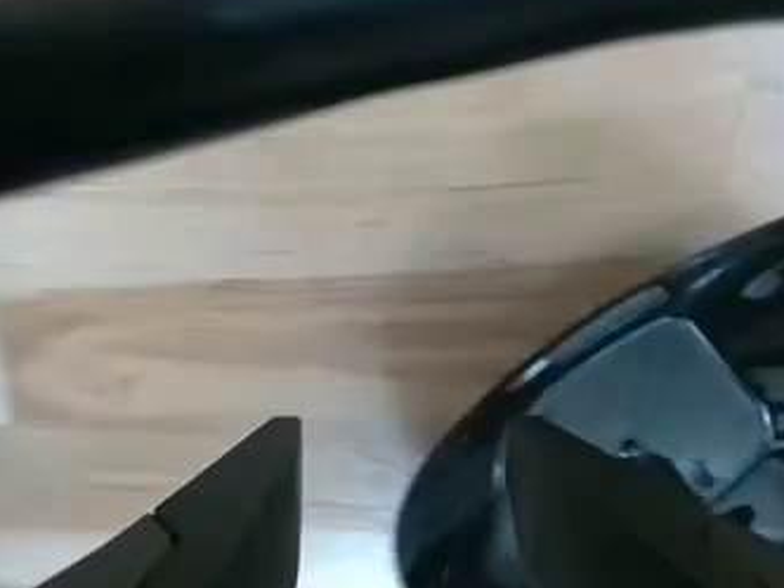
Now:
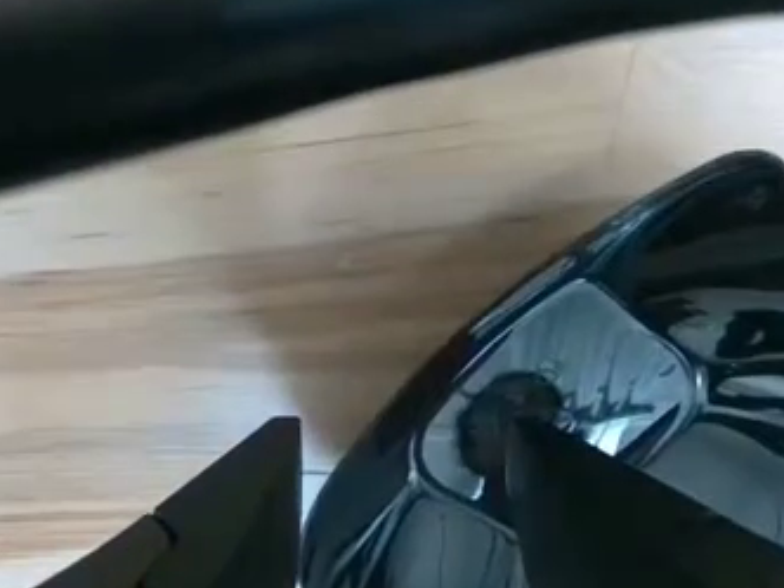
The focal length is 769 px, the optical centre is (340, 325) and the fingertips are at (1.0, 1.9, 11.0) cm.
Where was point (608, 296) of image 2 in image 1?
[694, 332]
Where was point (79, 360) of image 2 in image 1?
[247, 356]
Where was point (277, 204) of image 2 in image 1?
[424, 235]
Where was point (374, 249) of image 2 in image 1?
[499, 278]
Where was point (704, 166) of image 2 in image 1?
[783, 218]
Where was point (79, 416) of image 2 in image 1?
[239, 405]
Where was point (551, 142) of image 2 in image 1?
[661, 197]
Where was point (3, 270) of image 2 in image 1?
[204, 275]
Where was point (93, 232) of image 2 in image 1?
[277, 250]
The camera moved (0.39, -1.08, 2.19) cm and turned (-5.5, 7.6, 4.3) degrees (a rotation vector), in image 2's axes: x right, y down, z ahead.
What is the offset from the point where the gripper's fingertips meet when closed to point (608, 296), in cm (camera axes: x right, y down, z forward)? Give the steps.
Match in image 1: (694, 332)
Lens distortion: small
Corrected for the turn = (694, 332) rotated by (5.5, -7.6, -4.3) degrees = (575, 238)
Disparity in y = 238 − 296 = -58 px
Pixels from centre = 238 − 325 = -87 px
Depth = (focal length × move down − pixels from centre × move ahead) / disparity = (769 × (-1.08) − (-87) × 2.19) / (-58) = (-830.52 − (-190.53)) / (-58) = -639.99 / (-58) = 11.0 cm
Right of the camera = (x − centre x) × depth / focal length = (608 − 340) × 11.0 / 769 = 3.8 cm
Down from the camera = (y − centre y) × depth / focal length = (296 − 325) × 11.0 / 769 = -0.4 cm
Offset = (right, down, depth) − fingertips = (3.8, -0.4, 11.0) − (1.0, 1.9, 11.0) = (2.8, -2.3, 0.0) cm
Between the fingers? no
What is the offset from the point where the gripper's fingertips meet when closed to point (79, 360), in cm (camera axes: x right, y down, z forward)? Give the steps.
Match in image 1: (247, 356)
Lens distortion: small
Corrected for the turn = (247, 356) rotated by (5.5, -7.6, -4.3) degrees = (141, 293)
Disparity in y = 293 − 360 = -67 px
Pixels from centre = 293 − 325 = -32 px
Depth = (focal length × move down − pixels from centre × move ahead) / disparity = (769 × (-1.08) − (-32) × 2.19) / (-67) = (-830.52 − (-70.08)) / (-67) = -760.44 / (-67) = 11.3 cm
Right of the camera = (x − centre x) × depth / focal length = (79 − 340) × 11.3 / 769 = -3.8 cm
Down from the camera = (y − centre y) × depth / focal length = (360 − 325) × 11.3 / 769 = 0.5 cm
Offset = (right, down, depth) − fingertips = (-3.8, 0.5, 11.3) − (1.0, 1.9, 11.0) = (-4.8, -1.4, 0.3) cm
Between the fingers? maybe
